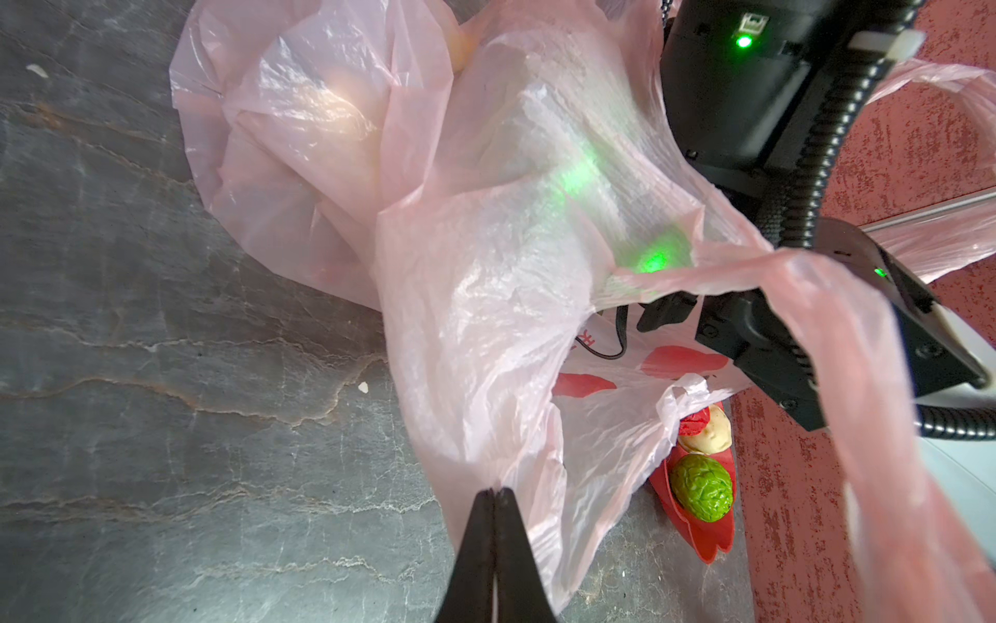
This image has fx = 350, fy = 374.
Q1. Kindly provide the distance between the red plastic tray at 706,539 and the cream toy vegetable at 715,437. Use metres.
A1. approx. 0.114 m

